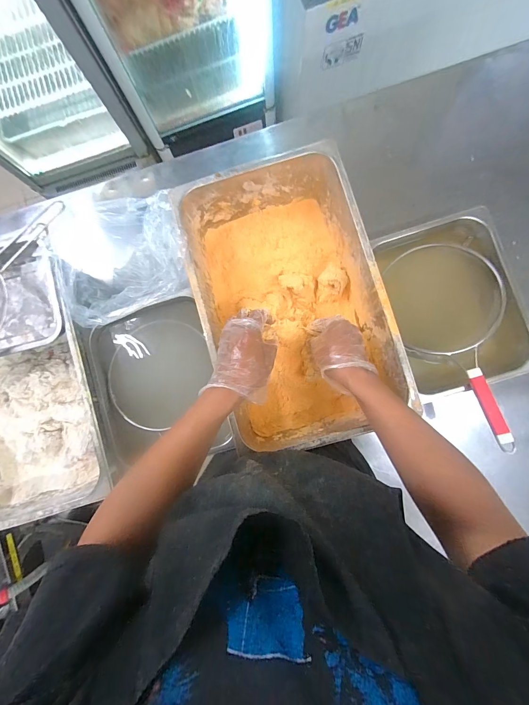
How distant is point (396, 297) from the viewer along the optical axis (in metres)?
0.71

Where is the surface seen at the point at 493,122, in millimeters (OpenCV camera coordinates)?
(518, -521, 675)

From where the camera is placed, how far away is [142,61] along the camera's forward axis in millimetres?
985

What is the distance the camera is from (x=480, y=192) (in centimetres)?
64.2

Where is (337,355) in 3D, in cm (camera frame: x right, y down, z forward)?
(12.1, 0.4, 49.4)

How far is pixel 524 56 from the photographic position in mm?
685

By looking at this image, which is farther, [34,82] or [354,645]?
[34,82]

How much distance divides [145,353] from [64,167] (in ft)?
3.77

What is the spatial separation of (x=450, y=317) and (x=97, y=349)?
0.73 m

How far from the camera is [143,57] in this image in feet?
3.19

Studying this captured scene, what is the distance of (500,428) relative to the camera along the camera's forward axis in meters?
0.50

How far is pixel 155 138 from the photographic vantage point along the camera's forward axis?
3.982 ft

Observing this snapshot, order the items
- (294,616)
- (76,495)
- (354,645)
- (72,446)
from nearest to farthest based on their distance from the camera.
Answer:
(354,645)
(294,616)
(76,495)
(72,446)

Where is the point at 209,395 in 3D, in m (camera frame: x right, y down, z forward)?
(-0.079, 0.061, 0.427)

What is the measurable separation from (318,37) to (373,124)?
0.47 metres

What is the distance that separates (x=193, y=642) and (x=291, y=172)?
2.222ft

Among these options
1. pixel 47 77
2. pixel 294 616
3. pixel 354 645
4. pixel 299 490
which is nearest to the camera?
pixel 354 645

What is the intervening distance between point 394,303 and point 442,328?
0.403ft

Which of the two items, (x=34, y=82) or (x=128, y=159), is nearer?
(x=34, y=82)

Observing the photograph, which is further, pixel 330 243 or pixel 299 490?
pixel 330 243

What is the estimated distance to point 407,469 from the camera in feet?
1.37

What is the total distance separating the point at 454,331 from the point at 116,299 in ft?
2.27

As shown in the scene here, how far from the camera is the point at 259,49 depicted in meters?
1.08
